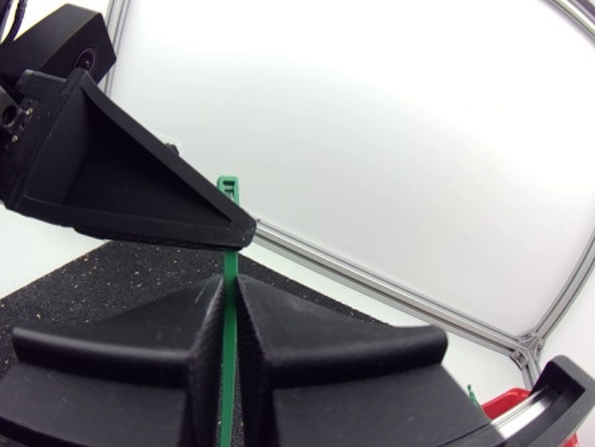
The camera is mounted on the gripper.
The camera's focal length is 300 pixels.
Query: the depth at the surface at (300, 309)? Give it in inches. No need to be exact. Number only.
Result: 3
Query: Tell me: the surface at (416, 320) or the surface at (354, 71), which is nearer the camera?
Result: surface at (354, 71)
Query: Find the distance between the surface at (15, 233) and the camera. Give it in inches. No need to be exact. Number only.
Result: 14
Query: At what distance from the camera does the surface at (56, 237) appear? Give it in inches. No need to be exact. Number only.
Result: 16
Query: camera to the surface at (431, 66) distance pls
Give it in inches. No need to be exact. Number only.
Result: 19
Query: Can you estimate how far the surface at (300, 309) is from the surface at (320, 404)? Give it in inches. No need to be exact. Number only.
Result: 1
